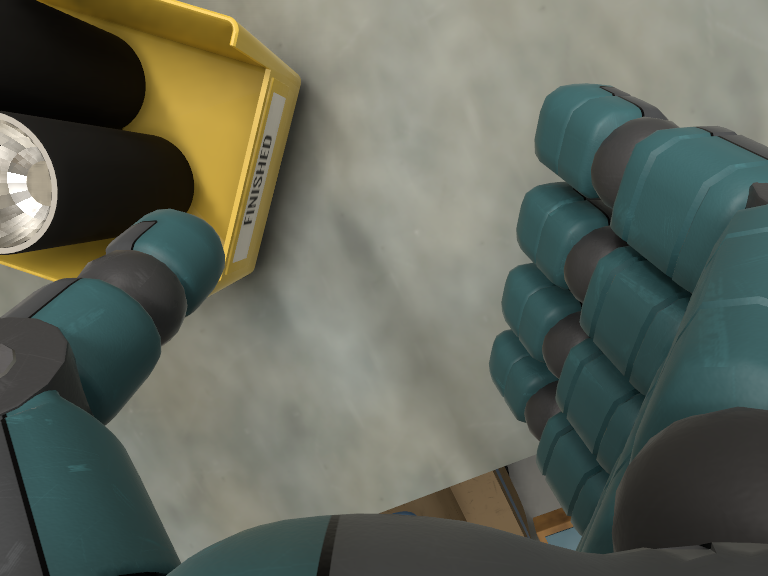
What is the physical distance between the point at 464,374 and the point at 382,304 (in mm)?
78

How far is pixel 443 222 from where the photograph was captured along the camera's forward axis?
0.379m

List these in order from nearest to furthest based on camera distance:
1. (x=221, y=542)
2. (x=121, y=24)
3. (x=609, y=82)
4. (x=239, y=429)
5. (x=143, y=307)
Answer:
(x=221, y=542) → (x=143, y=307) → (x=609, y=82) → (x=121, y=24) → (x=239, y=429)

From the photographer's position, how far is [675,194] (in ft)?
0.341

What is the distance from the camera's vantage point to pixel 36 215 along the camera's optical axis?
293mm

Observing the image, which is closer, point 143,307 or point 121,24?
point 143,307

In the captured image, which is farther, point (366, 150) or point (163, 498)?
point (163, 498)

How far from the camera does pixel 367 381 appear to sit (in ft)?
1.338

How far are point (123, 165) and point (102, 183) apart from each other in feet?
0.082

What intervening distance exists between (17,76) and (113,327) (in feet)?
0.734

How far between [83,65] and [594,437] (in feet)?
1.088

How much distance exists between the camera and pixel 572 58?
35.0cm

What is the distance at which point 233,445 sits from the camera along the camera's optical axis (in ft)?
1.415

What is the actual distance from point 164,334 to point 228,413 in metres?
0.302

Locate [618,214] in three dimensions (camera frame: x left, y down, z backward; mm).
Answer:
(-51, -16, -120)

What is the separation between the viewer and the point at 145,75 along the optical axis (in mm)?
381

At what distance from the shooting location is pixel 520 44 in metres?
0.352

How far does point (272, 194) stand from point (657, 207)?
1.019ft

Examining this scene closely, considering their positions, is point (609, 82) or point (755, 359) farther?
point (609, 82)

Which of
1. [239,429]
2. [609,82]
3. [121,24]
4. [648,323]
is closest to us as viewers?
[648,323]

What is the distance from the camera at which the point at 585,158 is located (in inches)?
5.16

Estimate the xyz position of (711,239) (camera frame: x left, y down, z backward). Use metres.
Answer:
(-0.058, -0.009, -0.098)

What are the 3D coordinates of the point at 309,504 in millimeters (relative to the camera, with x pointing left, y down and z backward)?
(59, 171, -433)
